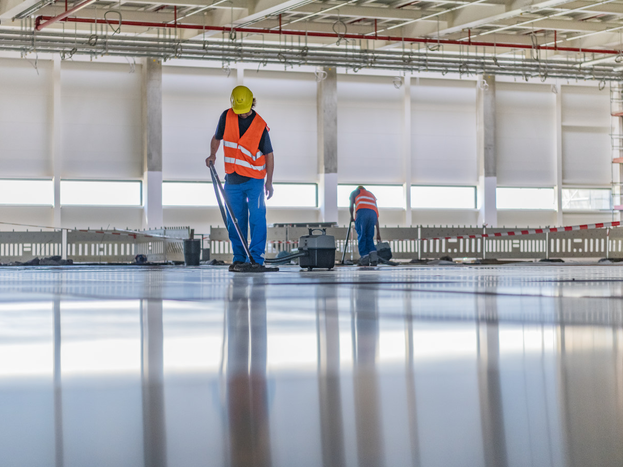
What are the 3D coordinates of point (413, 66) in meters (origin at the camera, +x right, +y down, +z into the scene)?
(3.15, -5.15, 24.83)

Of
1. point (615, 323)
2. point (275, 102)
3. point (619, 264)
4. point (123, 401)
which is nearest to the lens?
point (123, 401)

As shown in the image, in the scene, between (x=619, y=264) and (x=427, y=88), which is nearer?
(x=619, y=264)

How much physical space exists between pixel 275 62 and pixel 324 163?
571 cm

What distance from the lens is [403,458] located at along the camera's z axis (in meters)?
0.88

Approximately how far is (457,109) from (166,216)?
1181 centimetres

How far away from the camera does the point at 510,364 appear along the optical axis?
158cm

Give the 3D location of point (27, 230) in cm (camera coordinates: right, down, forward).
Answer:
(-852, -9, 2396)

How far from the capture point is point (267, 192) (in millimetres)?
9617

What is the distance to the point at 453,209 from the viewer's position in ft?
101

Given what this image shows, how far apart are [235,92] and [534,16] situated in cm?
1800

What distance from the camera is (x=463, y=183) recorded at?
30.6 meters

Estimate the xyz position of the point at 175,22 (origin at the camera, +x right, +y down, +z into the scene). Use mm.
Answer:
(-3911, -6075, 23039)

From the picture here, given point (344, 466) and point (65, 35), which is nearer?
point (344, 466)

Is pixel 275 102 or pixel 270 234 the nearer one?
pixel 270 234

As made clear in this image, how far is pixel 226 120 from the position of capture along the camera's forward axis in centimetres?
938

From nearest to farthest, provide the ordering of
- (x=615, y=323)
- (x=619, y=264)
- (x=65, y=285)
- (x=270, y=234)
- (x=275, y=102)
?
(x=615, y=323), (x=65, y=285), (x=619, y=264), (x=270, y=234), (x=275, y=102)

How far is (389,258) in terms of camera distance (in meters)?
15.9

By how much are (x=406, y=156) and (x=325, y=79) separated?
4222mm

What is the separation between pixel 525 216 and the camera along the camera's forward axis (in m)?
31.7

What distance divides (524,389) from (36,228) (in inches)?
1041

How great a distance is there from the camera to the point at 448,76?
30.5 m

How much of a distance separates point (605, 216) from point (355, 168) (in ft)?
34.8
